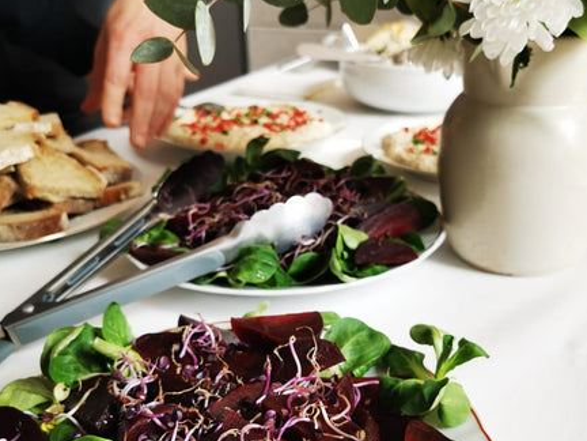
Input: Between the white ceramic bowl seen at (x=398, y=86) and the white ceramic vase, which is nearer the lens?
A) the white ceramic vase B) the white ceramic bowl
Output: A)
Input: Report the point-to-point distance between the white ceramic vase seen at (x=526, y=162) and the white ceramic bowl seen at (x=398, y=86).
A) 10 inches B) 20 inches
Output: B)
